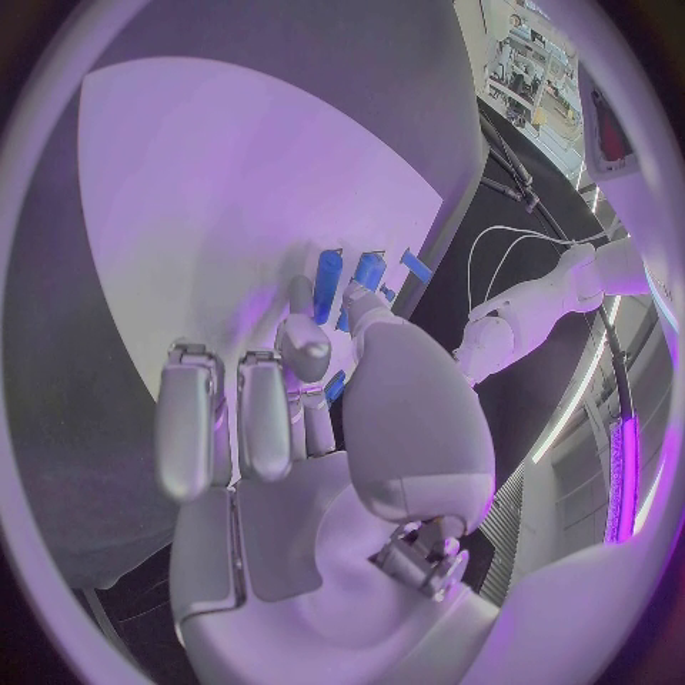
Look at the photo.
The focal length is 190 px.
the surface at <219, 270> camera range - 3.2 in
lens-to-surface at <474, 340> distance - 12.2 in
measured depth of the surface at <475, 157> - 11.1 in
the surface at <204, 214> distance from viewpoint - 2.4 in
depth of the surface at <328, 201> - 4.2 in
